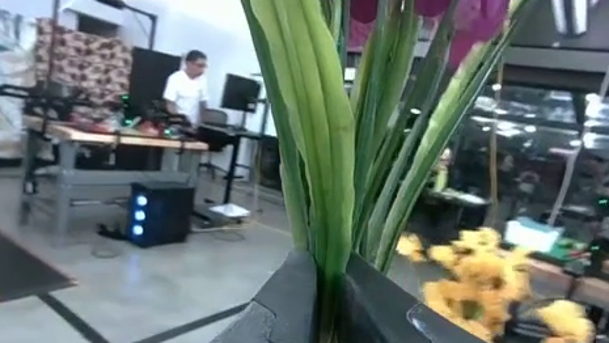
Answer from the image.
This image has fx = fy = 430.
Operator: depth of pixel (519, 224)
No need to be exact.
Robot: 200 cm
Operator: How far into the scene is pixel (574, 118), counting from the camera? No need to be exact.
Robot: 409 cm
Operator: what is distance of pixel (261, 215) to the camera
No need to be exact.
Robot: 487 cm
